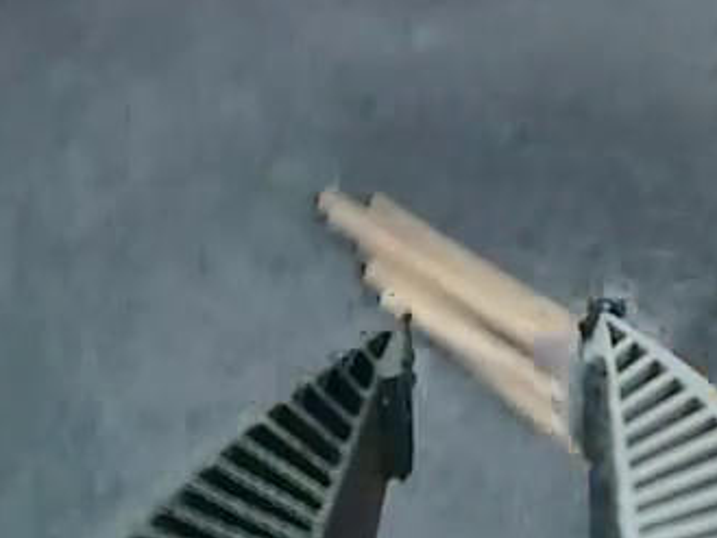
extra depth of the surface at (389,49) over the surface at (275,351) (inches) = 2.4
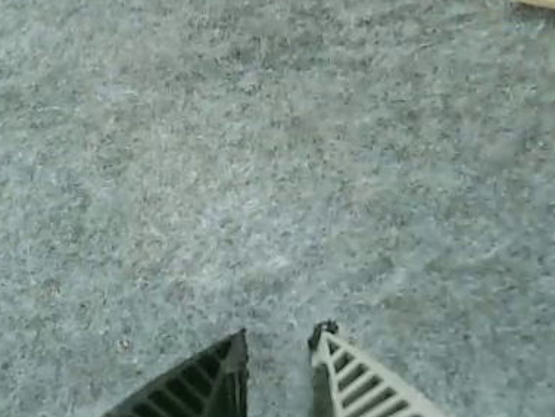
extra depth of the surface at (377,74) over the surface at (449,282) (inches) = 1.0
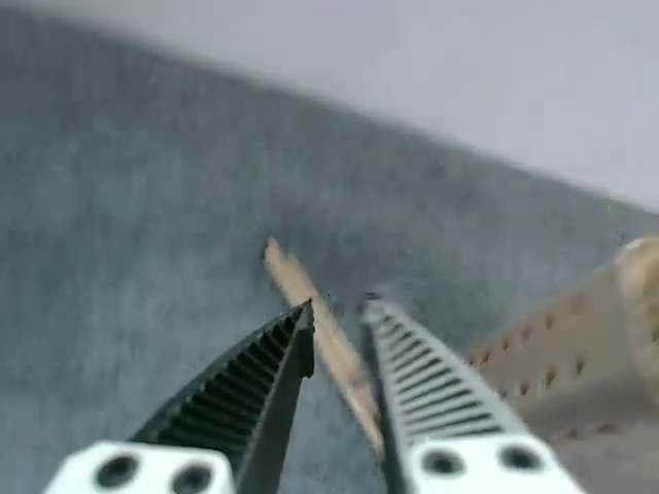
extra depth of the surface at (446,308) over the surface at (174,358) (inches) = 3.3
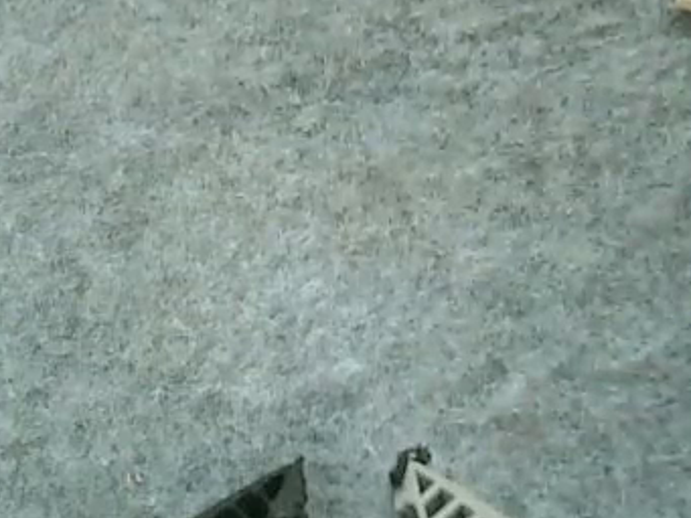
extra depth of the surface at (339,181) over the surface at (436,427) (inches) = 1.0
